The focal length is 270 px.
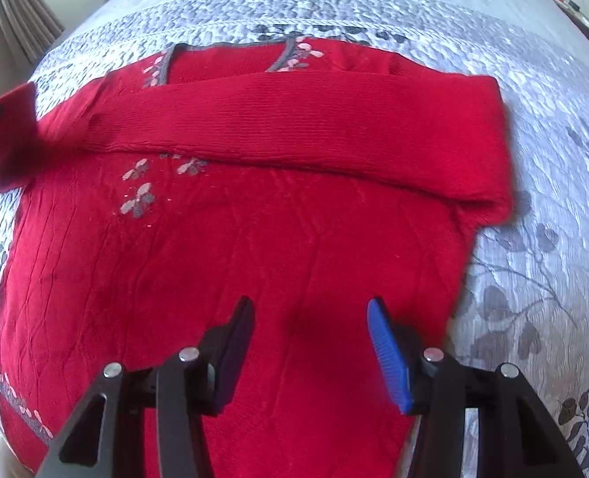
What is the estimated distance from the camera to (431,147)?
0.157 metres

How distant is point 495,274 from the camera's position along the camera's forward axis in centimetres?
13.1

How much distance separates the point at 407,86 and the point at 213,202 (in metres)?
0.175

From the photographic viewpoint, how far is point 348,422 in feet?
0.376

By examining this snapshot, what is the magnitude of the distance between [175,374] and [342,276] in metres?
0.100

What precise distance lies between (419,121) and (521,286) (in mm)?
134

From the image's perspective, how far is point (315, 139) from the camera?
171 mm

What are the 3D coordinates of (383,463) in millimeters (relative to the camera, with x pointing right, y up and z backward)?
(45, -121, -101)

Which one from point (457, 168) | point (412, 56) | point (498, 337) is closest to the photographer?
point (498, 337)

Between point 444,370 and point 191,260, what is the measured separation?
0.144 m

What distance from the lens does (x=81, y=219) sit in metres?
0.177

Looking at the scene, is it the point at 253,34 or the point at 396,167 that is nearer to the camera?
the point at 396,167

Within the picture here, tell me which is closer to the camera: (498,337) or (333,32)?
(498,337)

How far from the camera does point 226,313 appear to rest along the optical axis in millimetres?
142

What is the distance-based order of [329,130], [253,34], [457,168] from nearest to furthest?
[457,168], [329,130], [253,34]

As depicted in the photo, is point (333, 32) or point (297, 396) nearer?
point (297, 396)

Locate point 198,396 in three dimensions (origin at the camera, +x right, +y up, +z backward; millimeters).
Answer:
(-28, -44, -63)

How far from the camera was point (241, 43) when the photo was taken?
9.82 inches

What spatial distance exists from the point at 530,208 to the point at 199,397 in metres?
0.220

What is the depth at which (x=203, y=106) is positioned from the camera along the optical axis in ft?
0.651

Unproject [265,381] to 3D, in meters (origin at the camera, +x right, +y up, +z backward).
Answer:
(-0.016, -0.074, -0.127)

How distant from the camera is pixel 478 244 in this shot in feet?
0.458

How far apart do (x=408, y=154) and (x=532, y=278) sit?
4.72 inches
